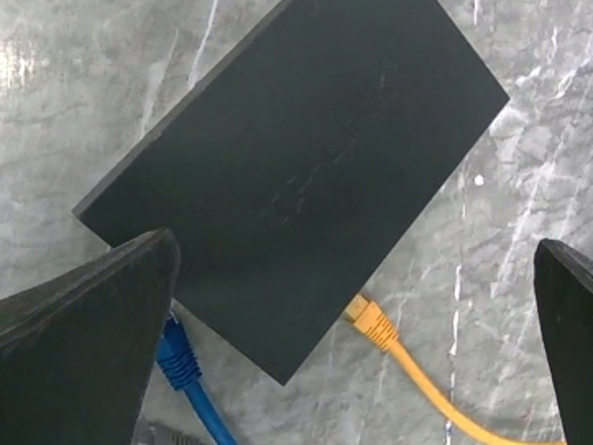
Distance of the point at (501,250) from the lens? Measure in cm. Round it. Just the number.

32

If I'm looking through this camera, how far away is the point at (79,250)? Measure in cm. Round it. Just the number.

24

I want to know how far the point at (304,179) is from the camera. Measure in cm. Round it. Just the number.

25

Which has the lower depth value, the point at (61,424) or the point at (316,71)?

point at (61,424)

